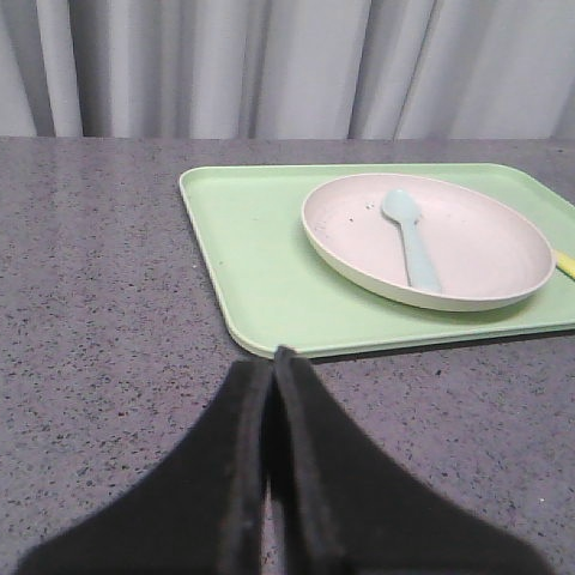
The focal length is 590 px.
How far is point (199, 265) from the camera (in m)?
0.44
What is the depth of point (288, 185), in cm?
57.7
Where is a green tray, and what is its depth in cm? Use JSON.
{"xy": [280, 296], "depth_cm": 41.8}
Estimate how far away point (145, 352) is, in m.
0.36
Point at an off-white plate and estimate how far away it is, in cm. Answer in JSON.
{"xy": [490, 256], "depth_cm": 48.6}
